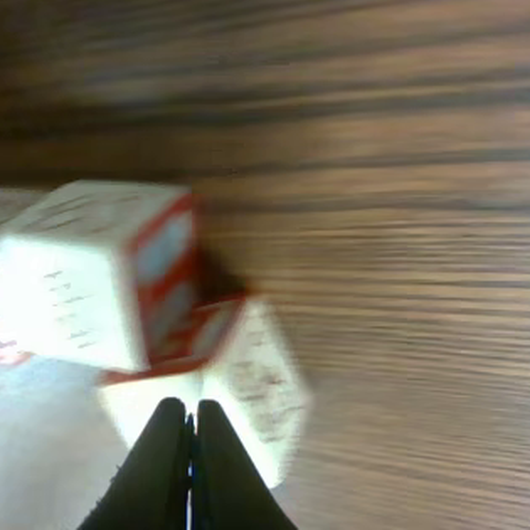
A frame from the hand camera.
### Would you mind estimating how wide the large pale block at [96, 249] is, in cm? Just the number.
4.1

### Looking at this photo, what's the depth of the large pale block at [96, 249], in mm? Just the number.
100

